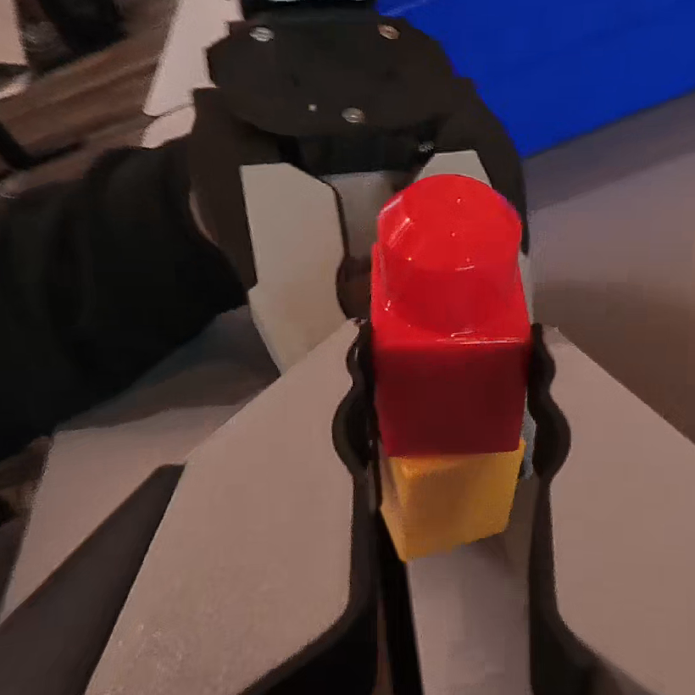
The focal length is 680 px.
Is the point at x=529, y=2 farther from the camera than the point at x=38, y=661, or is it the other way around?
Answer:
The point at x=529, y=2.
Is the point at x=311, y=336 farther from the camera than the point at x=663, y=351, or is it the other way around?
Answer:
The point at x=663, y=351.
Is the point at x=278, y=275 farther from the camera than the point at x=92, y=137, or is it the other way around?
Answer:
The point at x=92, y=137.
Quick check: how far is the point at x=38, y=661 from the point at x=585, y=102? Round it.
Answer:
0.38 m.
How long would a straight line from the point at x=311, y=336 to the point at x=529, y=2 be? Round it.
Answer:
0.24 m.
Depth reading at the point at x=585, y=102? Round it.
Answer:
0.37 m.
